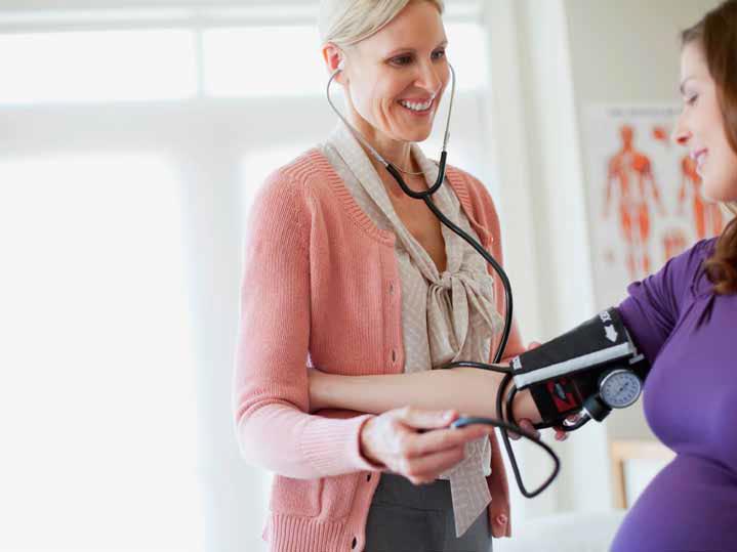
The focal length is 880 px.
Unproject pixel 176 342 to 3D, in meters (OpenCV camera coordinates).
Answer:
(-0.69, 0.24, 3.20)

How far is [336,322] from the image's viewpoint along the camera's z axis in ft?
4.29

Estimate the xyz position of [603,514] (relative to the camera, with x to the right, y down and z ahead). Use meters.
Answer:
(0.63, 0.64, 2.37)

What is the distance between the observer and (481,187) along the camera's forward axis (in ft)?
5.36

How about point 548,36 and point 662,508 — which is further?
point 548,36

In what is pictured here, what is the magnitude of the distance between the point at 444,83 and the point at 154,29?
209 centimetres

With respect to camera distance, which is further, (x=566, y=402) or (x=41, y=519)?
(x=41, y=519)

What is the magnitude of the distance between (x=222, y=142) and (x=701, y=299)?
2.36 m

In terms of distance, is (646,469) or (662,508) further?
(646,469)

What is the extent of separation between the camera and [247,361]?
124 centimetres

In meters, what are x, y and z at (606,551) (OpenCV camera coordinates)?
(0.58, 0.68, 2.17)

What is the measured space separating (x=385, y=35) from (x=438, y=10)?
11 centimetres

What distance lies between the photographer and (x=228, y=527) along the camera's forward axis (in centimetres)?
320

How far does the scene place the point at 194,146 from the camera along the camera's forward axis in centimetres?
326

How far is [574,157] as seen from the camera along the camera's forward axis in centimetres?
320

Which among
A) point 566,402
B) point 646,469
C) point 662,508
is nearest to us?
point 662,508

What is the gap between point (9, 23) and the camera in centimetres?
316

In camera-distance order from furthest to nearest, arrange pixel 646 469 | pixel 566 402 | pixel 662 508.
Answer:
pixel 646 469, pixel 566 402, pixel 662 508

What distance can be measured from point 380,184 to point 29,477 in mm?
2251

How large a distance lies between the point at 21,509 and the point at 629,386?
250cm

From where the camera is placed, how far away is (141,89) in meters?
3.23

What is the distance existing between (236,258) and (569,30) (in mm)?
1458

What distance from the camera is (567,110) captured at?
3217 mm
